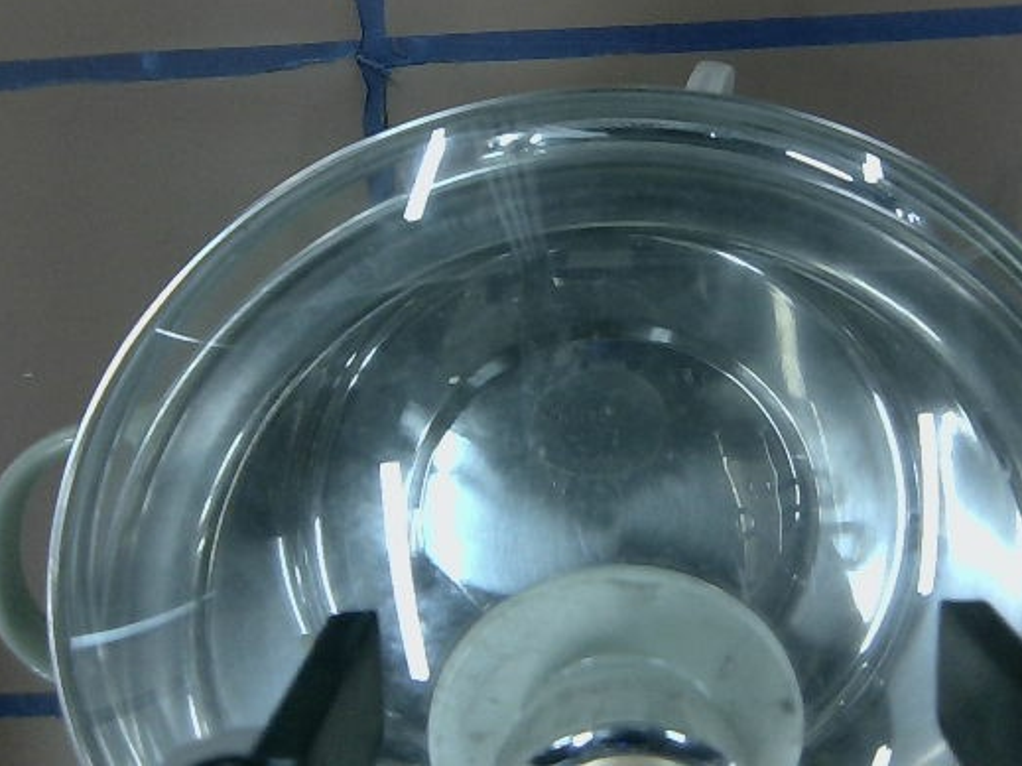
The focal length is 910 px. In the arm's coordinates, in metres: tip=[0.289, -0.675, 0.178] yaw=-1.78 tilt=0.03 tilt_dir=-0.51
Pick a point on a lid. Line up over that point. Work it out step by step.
Lid: at (609, 420)
Where the gripper would land: (653, 625)
Offset right in the picture ≈ -0.004 m
Offset up in the picture ≈ 0.009 m
Picture right, in the arm's axes = (cos(yaw), sin(yaw)) = (cos(-1.78), sin(-1.78)) = (-0.208, -0.978)
Picture up, in the arm's axes = (-sin(yaw), cos(yaw)) = (0.978, -0.208)
Move = offset right × picture right + offset up × picture up = -0.004 × (-0.208, -0.978) + 0.009 × (0.978, -0.208) = (0.010, 0.002) m
Target = tip + move = (0.289, -0.675) + (0.010, 0.002) = (0.299, -0.673) m
Length of the move = √(0.010² + 0.002²) = 0.010 m
Lined up before moving (within 0.02 m)? 0.010 < 0.02, so yes
